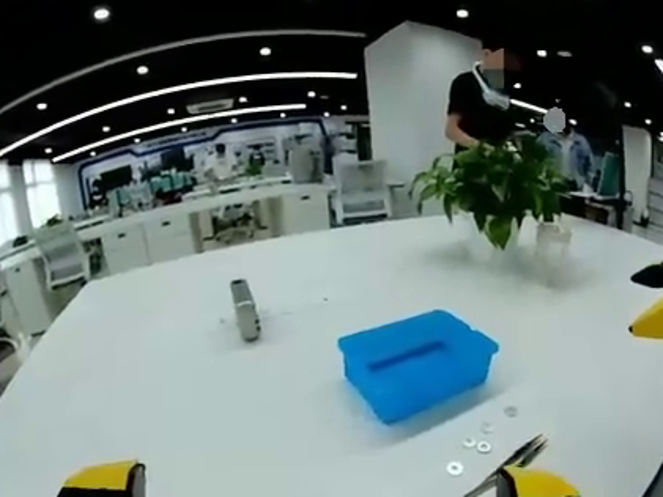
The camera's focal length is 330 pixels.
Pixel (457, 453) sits 0.9 feet from the camera.
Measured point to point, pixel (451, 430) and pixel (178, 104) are 19.6 feet apart.
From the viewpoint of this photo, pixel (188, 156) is 16.8 feet away.
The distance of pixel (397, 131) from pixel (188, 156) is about 11.6 feet.
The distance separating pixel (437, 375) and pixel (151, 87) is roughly 16.4 feet.
